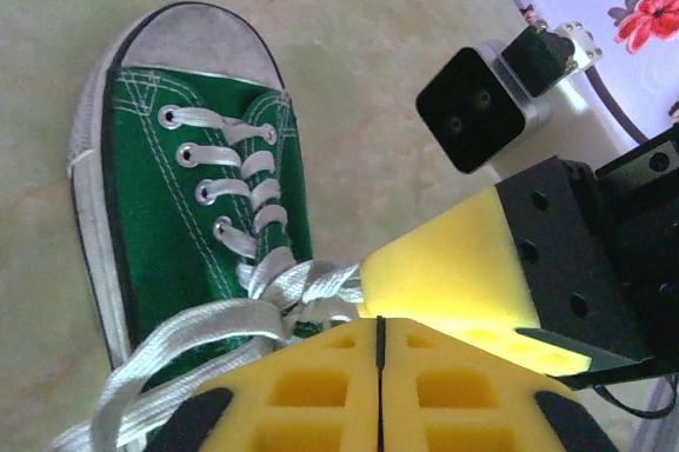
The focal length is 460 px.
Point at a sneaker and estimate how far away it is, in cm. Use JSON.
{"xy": [186, 168], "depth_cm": 17.4}
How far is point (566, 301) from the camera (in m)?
0.109
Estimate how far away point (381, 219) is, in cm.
27.5
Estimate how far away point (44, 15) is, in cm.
20.2
